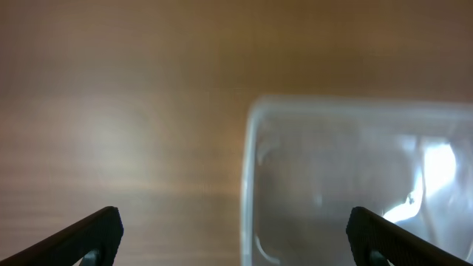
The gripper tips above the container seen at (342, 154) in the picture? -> No.
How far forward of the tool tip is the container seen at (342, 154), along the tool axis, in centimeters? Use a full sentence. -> Along the tool axis, the container seen at (342, 154) sits beyond the tool tip by 17.9 centimeters.
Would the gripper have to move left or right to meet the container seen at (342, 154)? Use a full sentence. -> With the gripper as reference, the container seen at (342, 154) sits to the right.
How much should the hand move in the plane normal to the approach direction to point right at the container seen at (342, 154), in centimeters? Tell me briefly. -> Shift 12.8 centimeters to the right and 7.7 centimeters down.
